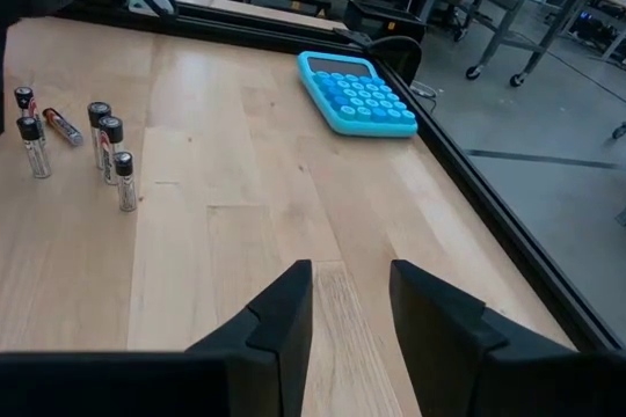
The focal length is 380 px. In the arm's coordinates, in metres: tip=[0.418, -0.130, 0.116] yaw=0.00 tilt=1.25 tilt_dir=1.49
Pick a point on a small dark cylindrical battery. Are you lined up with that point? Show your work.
Small dark cylindrical battery: at (27, 122)
Going straight down, the gripper lands: below the picture
Offset right in the picture: about -0.178 m
Offset up in the picture: about 0.140 m
Picture right, in the arm's axes = (cos(yaw), sin(yaw)) = (cos(0.00), sin(0.00)) = (1.000, 0.000)
Picture up, in the arm's axes = (-sin(yaw), cos(yaw)) = (0.000, 1.000)
Move = offset right * picture right + offset up * picture up = -0.178 * (1.000, 0.000) + 0.140 * (0.000, 1.000) = (-0.178, 0.140) m
Target = tip + move = (0.418, -0.130) + (-0.178, 0.140) = (0.240, 0.010) m
Length of the move = sqrt((-0.178)^2 + 0.140^2) = 0.226 m
Lined up (within 0.02 m)? 0.226 >= 0.02, so no
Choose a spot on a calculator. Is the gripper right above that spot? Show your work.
Calculator: at (364, 110)
Going straight down, the gripper lands: below the picture
Offset right in the picture: about 0.062 m
Offset up in the picture: about 0.303 m
Picture right, in the arm's axes = (cos(yaw), sin(yaw)) = (cos(0.00), sin(0.00)) = (1.000, 0.000)
Picture up, in the arm's axes = (-sin(yaw), cos(yaw)) = (0.000, 1.000)
Move = offset right * picture right + offset up * picture up = 0.062 * (1.000, 0.000) + 0.303 * (0.000, 1.000) = (0.062, 0.303) m
Target = tip + move = (0.418, -0.130) + (0.062, 0.303) = (0.480, 0.173) m
Length of the move = sqrt(0.062^2 + 0.303^2) = 0.309 m
Lined up (within 0.02 m)? 0.309 >= 0.02, so no
